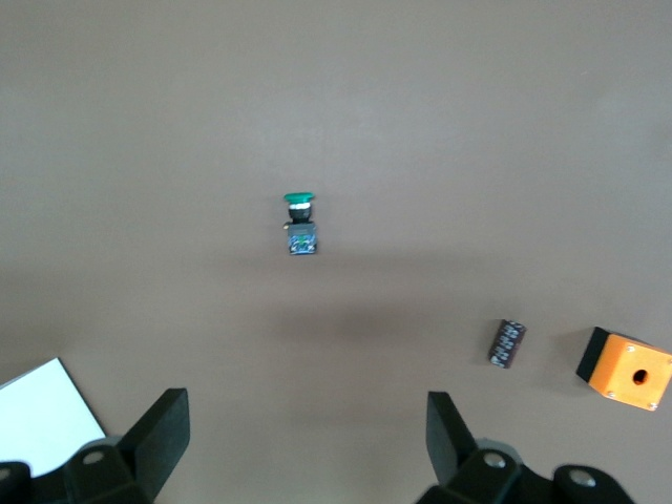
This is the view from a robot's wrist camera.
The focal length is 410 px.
1. How far does the camera sit from the button seen at (301, 222)?
20.7 in
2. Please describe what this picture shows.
The picture shows several small objects, including electronic-looking components and an orange and black block, spread on a plain grayish-beige surface, with the dark fingers of a gripper visible at the bottom edge.
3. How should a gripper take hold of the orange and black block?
Grip it firmly by opposite sides.
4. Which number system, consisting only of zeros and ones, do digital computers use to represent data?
The binary system.
